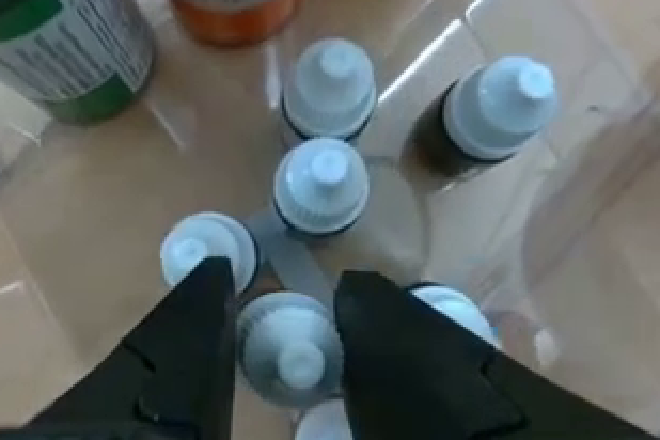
1. From the viewpoint of someone looking back toward the camera, is the white cap at pixel column 503, row 101 on their right or left?
left
2. With 12 o'clock as straight ahead, which is closer to the direction of the white cap at pixel column 503, row 101 for a viewer in front of the camera looking back at it: 3 o'clock or 9 o'clock?
9 o'clock
